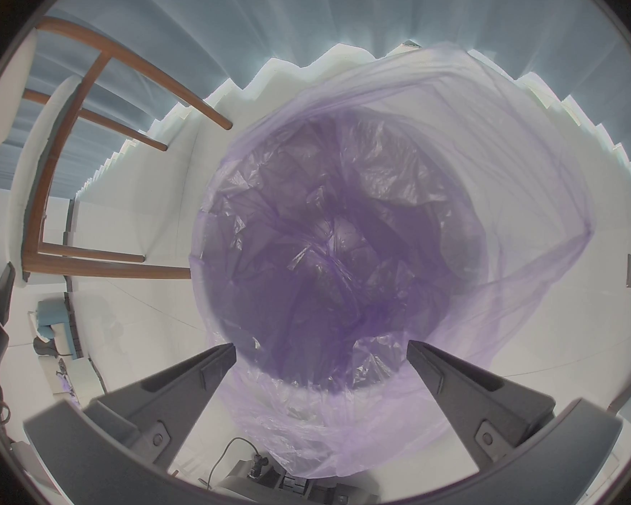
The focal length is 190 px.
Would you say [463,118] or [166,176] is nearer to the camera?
[463,118]

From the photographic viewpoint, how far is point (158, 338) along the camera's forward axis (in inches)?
21.06

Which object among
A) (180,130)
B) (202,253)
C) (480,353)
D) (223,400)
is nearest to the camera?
(202,253)

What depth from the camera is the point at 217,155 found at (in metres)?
0.469

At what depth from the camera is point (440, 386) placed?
5.7 cm

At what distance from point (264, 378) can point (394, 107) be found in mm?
527

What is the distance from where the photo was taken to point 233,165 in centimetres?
14.8

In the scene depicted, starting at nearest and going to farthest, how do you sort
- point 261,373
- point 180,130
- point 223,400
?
1. point 261,373
2. point 223,400
3. point 180,130

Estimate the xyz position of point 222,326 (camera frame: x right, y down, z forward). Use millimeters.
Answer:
(-84, 66, 150)

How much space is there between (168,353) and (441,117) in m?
1.071

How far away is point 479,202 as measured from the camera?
11.24 inches

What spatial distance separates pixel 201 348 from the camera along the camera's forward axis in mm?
464

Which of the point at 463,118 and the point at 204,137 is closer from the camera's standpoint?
the point at 463,118

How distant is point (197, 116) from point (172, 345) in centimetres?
81.1

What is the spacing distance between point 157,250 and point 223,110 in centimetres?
51.6

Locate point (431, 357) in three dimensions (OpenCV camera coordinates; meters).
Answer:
(0.051, 0.047, 0.066)

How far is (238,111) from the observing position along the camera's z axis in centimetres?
45.8

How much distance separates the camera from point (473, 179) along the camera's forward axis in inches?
11.38

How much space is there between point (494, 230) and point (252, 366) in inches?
17.82

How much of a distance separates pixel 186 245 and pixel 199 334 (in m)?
0.263

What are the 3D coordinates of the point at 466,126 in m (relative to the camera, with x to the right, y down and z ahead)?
(0.332, -0.284, 0.290)

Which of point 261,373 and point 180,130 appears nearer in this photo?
point 261,373

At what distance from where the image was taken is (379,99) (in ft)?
1.135
